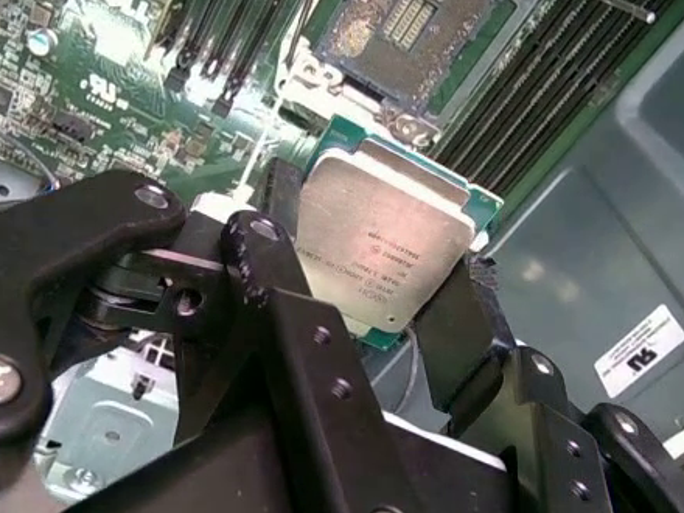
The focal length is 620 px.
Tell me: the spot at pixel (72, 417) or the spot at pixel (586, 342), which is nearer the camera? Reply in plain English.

Measured from the camera, the closer of the spot at pixel (72, 417) and the spot at pixel (586, 342) is the spot at pixel (586, 342).

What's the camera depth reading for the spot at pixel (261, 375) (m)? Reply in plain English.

The spot at pixel (261, 375) lies at roughly 0.088 meters from the camera.

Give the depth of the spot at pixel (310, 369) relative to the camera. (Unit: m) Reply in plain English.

From the viewpoint of this photo, the spot at pixel (310, 369) is 0.079 meters away.

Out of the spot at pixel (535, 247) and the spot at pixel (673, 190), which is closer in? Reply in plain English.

When the spot at pixel (535, 247) and the spot at pixel (673, 190) are compared by distance to the camera, the closer is the spot at pixel (673, 190).

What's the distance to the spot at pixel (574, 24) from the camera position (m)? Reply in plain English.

The spot at pixel (574, 24) lies at roughly 0.237 meters from the camera.

